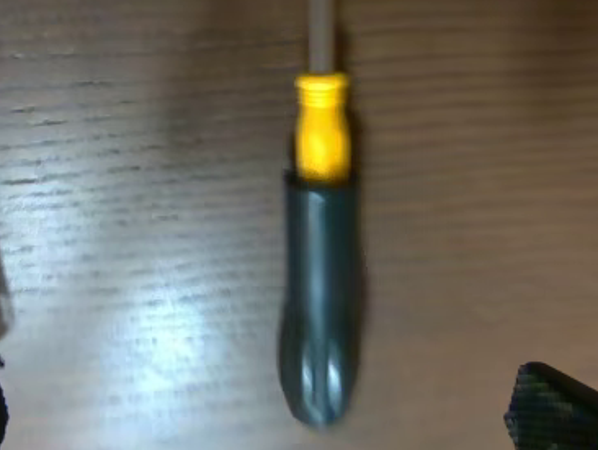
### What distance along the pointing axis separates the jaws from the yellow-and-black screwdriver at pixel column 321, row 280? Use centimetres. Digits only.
4.3

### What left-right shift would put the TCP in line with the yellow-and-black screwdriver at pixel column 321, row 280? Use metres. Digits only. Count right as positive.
+0.017

